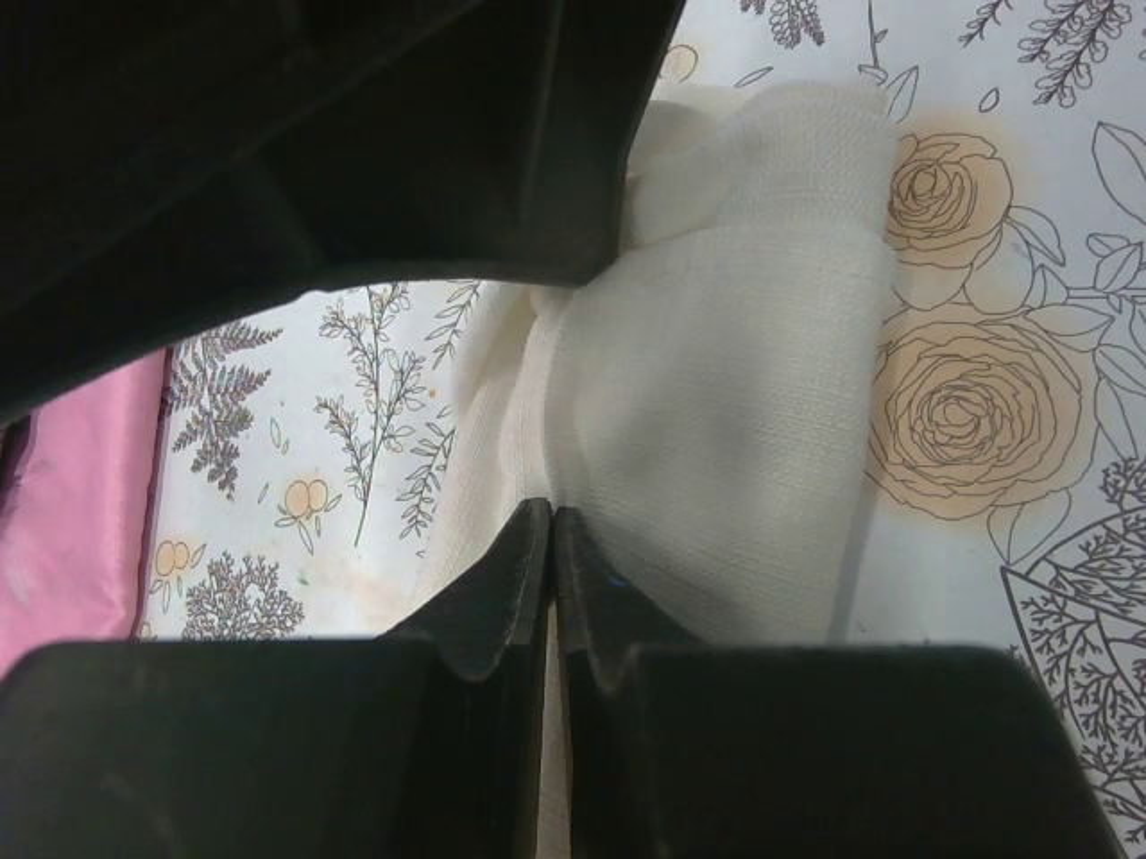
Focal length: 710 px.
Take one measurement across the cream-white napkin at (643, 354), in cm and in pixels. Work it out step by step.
Physical size ≈ 8.7 cm
Edges: (466, 329), (870, 387)
Size in pixels = √((870 - 466)² + (387 - 329)²) = 408 px
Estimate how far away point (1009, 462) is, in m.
0.123
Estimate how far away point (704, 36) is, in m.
0.158
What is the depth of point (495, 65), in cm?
8.3
